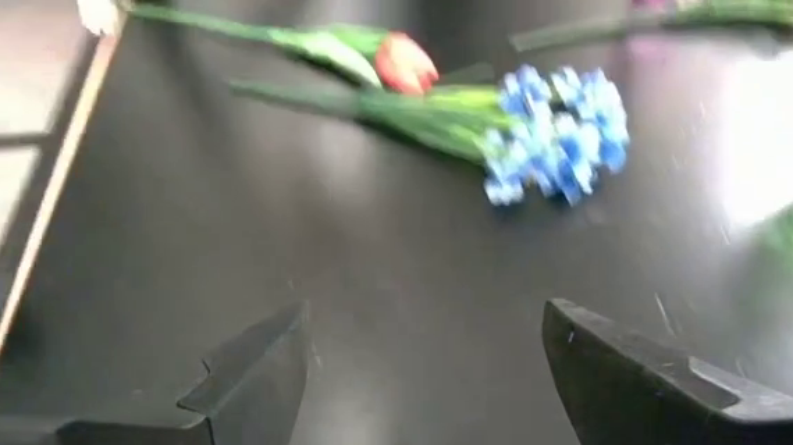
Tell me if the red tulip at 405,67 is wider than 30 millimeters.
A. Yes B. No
A
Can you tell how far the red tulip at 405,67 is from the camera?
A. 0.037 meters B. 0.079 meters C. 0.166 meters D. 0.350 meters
D
